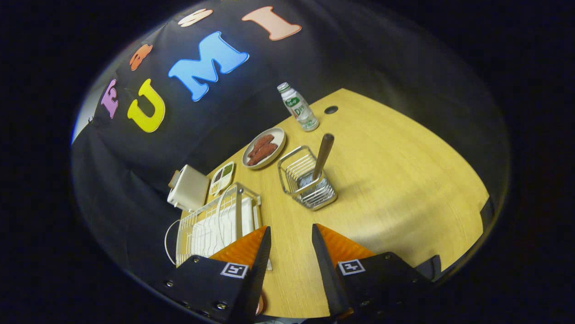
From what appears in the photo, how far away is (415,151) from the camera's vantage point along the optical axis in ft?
0.70

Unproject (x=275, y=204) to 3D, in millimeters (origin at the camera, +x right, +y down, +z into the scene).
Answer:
(-29, 119, 351)

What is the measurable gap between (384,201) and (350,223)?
0.07m

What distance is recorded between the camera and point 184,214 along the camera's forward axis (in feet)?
2.21

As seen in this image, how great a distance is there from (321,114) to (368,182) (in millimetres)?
358

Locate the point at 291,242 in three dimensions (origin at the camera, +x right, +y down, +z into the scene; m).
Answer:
(0.007, 0.182, 0.255)

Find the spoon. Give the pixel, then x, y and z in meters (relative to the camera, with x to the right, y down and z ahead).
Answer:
(323,155), at (0.043, -0.009, 0.175)

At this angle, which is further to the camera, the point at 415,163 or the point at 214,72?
the point at 214,72

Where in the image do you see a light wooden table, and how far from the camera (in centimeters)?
(395, 181), 21.3 centimeters

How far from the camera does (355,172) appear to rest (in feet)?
0.92

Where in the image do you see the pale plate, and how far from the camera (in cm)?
(275, 155), 46.8 cm

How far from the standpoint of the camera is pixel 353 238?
0.642 feet

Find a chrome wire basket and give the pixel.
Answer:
(307, 178)

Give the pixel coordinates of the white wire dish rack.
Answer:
[213,224]

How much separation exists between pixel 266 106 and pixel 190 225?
2.234 ft

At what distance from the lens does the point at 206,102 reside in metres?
0.56

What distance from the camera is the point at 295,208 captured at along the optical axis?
312 mm

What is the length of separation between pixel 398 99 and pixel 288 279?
788 millimetres

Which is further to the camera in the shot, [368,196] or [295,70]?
[295,70]

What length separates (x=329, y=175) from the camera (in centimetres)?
31.7

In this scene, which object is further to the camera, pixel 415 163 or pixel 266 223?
pixel 266 223

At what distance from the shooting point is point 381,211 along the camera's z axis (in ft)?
0.65
